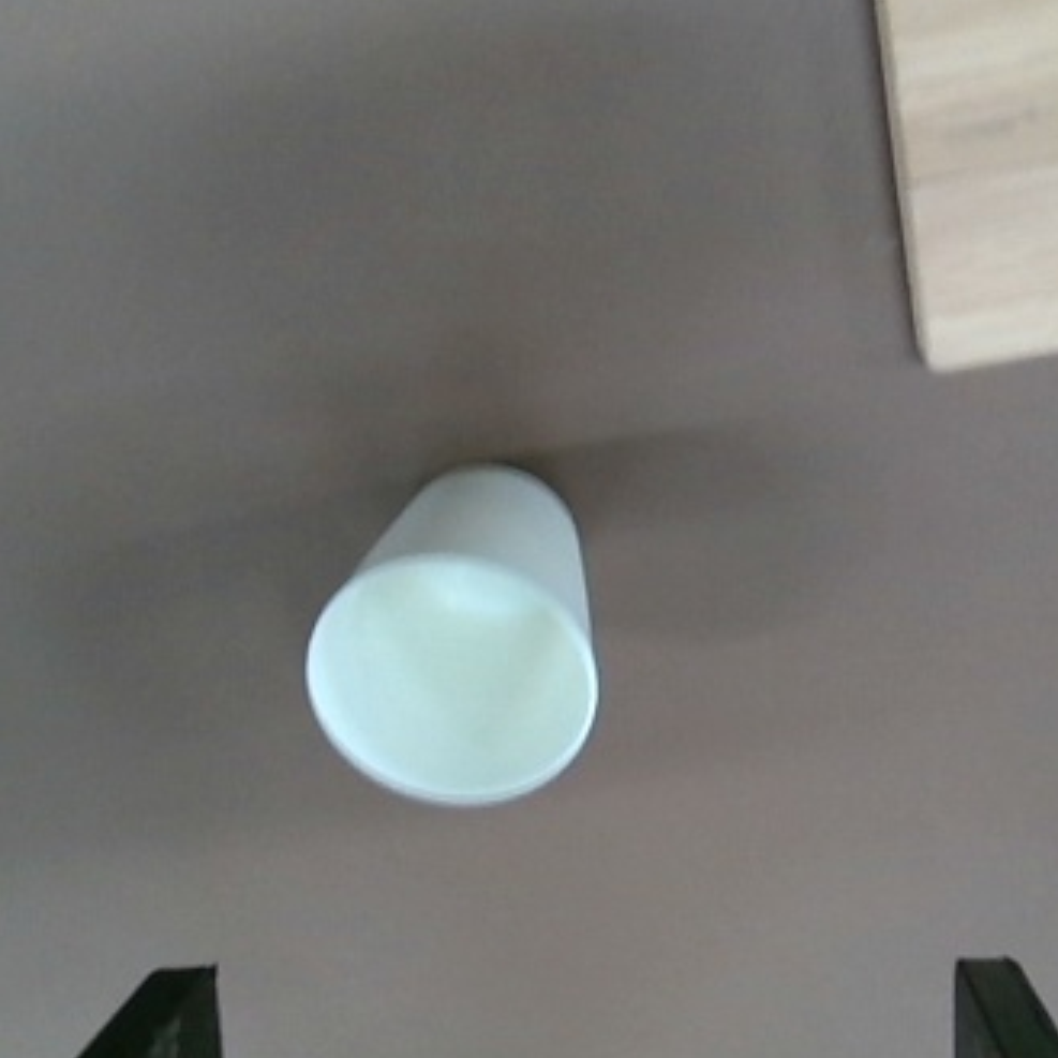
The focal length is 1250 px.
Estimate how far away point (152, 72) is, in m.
0.339
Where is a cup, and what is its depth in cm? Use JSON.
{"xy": [451, 670], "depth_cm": 38.5}
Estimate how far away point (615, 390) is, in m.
0.381
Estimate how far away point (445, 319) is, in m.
0.370
